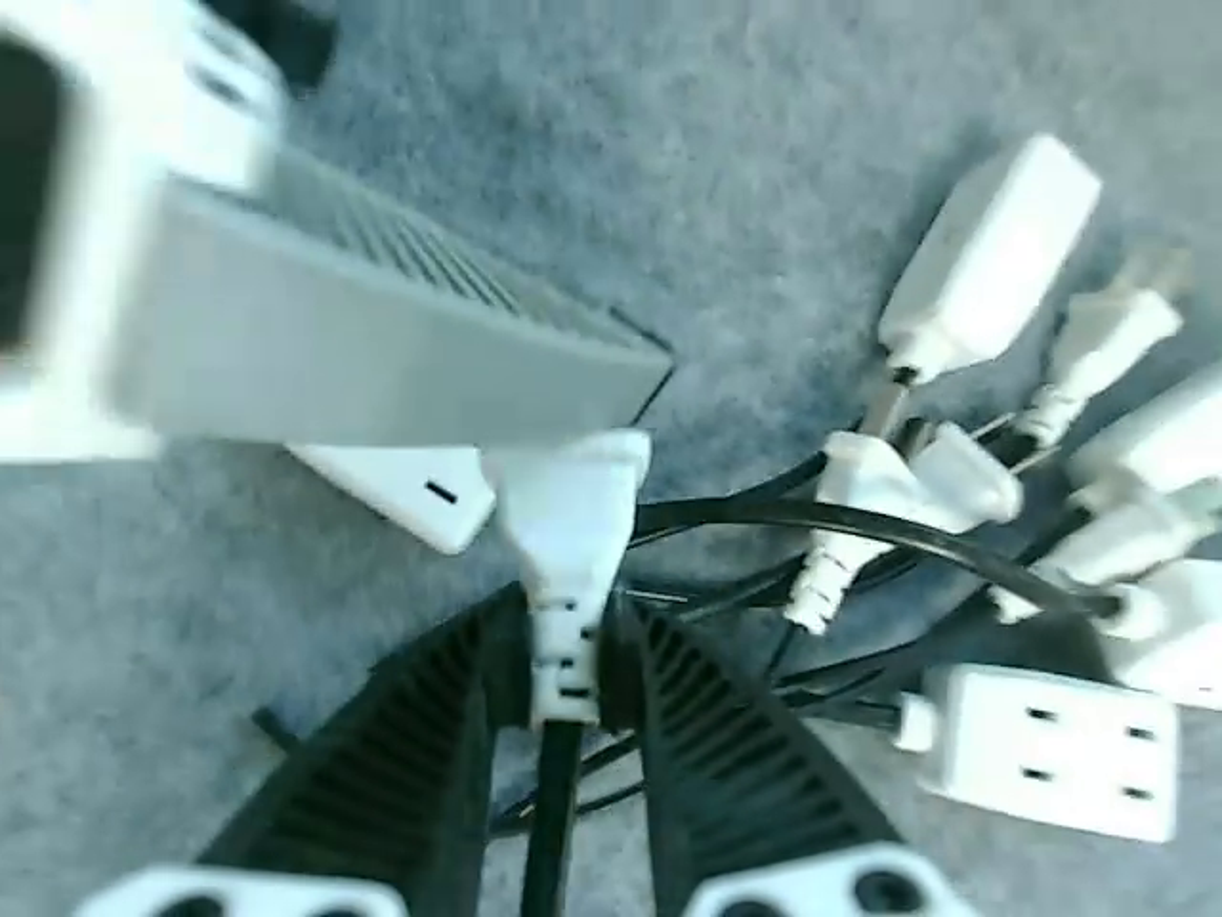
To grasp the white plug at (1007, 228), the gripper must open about 3.2 cm.
